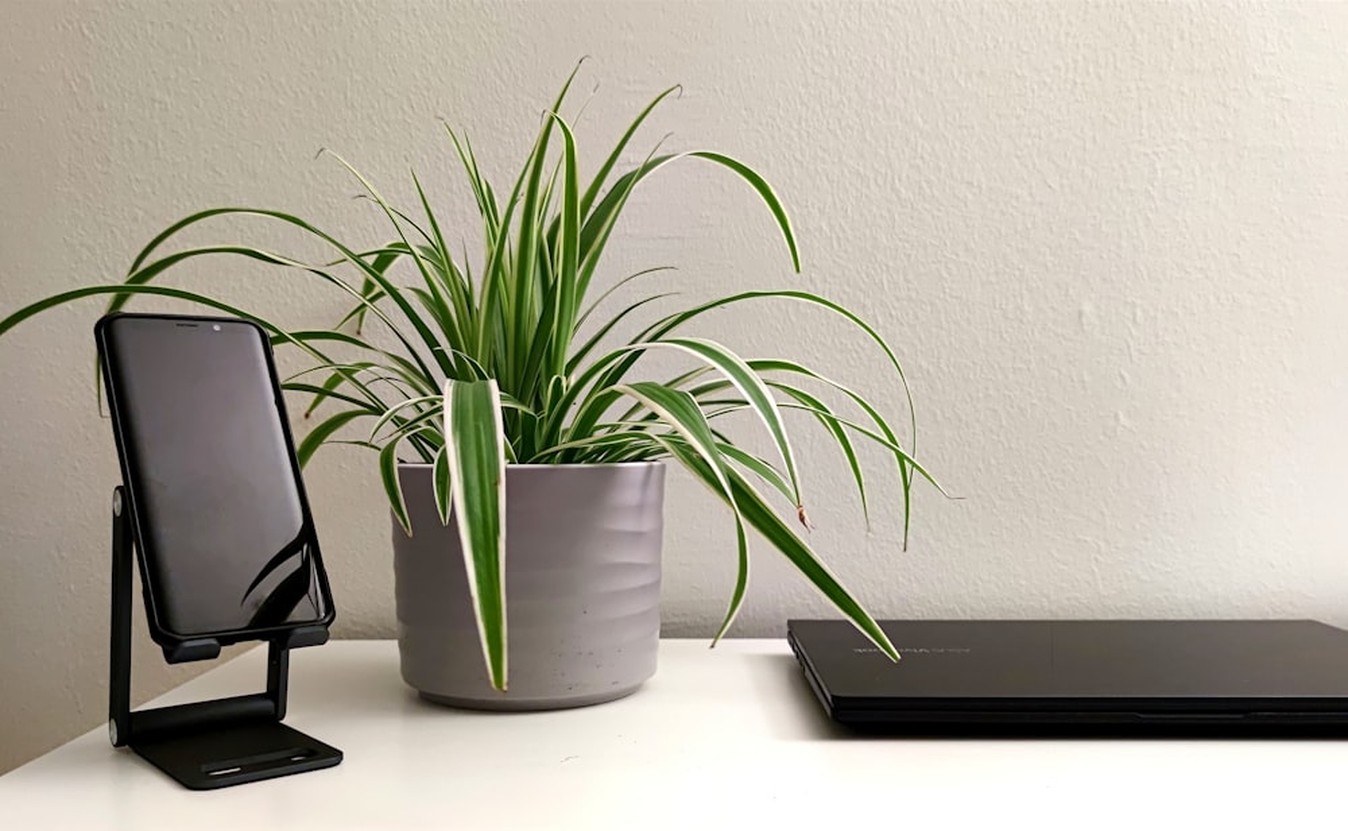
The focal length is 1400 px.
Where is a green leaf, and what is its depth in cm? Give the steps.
Pixel: (480, 507)
Opposite edges: (469, 383), (496, 688)
Size in pixels = sqrt((496 - 469)**2 + (688 - 383)**2) = 306 px
Physical size ~ 12.8 cm
Distance = focal length * physical size / size in pixels = 1400 * 12.8 / 306 = 58.6 cm
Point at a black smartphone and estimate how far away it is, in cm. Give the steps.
Pixel: (210, 480)
Opposite edges: (165, 316), (256, 637)
Size in pixels = sqrt((256 - 165)**2 + (637 - 316)**2) = 334 px
Physical size ~ 15.8 cm
Distance = focal length * physical size / size in pixels = 1400 * 15.8 / 334 = 66.2 cm
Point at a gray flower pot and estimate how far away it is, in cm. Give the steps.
Pixel: (543, 590)
Opposite edges: (398, 649), (662, 533)
Size in pixels = sqrt((662 - 398)**2 + (649 - 533)**2) = 288 px
Physical size ~ 14.9 cm
Distance = focal length * physical size / size in pixels = 1400 * 14.9 / 288 = 72.4 cm
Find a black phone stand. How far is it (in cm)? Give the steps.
Pixel: (205, 723)
Opposite edges: (113, 491), (275, 775)
Size in pixels = sqrt((275 - 113)**2 + (775 - 491)**2) = 327 px
Physical size ~ 15.4 cm
Distance = focal length * physical size / size in pixels = 1400 * 15.4 / 327 = 65.9 cm
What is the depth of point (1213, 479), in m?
0.969
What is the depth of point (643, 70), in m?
0.959
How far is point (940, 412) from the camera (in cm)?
96.4
